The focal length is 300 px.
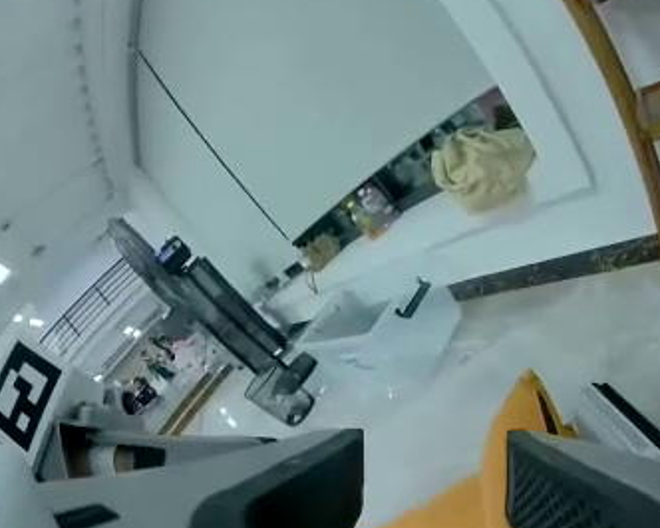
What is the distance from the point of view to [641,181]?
1.472ft

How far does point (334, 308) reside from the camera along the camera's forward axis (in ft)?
4.954

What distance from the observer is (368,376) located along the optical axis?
1.100m

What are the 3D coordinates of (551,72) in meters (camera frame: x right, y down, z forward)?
(0.453, -0.451, 0.485)

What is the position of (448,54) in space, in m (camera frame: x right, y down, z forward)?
(0.308, -0.643, 0.759)

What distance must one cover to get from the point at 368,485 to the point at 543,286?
33.57 inches

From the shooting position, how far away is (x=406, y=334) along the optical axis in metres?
0.930

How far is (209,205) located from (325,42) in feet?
6.426

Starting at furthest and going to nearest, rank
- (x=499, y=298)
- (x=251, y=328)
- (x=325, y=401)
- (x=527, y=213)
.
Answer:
(x=251, y=328) → (x=325, y=401) → (x=499, y=298) → (x=527, y=213)

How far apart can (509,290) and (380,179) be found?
2.637 feet

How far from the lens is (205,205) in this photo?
2.750 m

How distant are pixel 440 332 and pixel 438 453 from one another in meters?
0.447

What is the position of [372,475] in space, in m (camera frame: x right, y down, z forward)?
(0.089, 0.627, 0.777)

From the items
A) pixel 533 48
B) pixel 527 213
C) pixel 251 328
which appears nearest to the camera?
pixel 533 48

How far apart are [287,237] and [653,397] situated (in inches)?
82.18

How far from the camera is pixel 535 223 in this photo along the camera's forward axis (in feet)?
2.382

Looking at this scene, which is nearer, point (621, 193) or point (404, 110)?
point (621, 193)

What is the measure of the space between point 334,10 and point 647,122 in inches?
40.70

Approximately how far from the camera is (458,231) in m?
0.944

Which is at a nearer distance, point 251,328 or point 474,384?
point 474,384

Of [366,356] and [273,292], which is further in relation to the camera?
[273,292]

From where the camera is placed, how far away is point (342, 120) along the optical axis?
1200mm

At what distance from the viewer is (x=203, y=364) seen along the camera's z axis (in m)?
4.061
